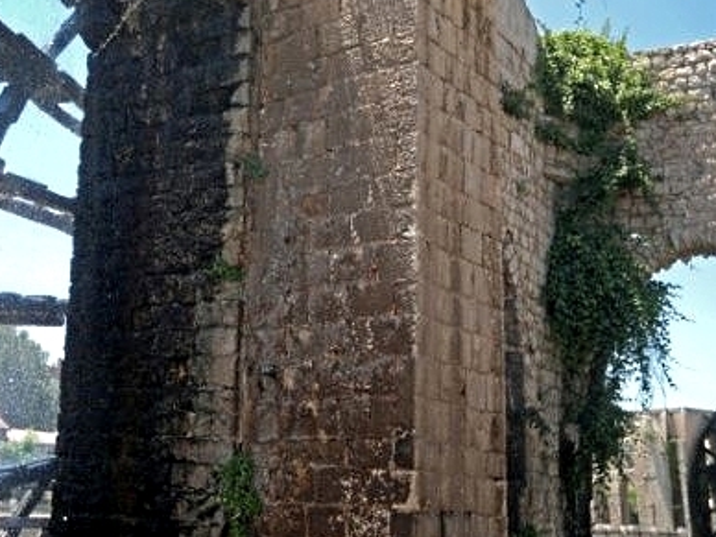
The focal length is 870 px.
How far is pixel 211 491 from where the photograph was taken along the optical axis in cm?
458

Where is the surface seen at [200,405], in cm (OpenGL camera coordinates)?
(-86, -75, -471)

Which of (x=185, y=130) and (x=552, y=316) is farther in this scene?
(x=552, y=316)

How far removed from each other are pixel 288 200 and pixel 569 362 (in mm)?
3807

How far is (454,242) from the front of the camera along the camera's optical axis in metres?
4.71

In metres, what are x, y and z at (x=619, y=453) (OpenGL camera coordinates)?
(2.19, -1.57, -7.85)

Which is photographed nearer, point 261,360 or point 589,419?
point 261,360

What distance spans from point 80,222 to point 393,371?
249 cm

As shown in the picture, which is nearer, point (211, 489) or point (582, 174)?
point (211, 489)

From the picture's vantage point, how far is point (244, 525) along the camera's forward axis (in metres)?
4.49

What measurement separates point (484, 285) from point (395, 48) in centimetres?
137

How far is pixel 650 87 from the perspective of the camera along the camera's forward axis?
28.2 ft

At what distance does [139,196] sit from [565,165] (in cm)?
433

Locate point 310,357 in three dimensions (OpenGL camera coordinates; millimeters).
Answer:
(-247, -458, -4523)

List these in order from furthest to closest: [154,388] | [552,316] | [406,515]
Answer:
[552,316] > [154,388] > [406,515]

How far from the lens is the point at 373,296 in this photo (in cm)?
440

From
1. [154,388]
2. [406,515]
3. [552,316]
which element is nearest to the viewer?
[406,515]

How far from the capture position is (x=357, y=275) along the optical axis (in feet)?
14.6

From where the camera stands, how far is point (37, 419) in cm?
5676

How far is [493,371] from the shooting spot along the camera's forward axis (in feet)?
16.2

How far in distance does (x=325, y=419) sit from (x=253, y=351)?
0.60m

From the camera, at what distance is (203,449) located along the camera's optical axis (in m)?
4.65

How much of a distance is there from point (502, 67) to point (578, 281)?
2.10 m
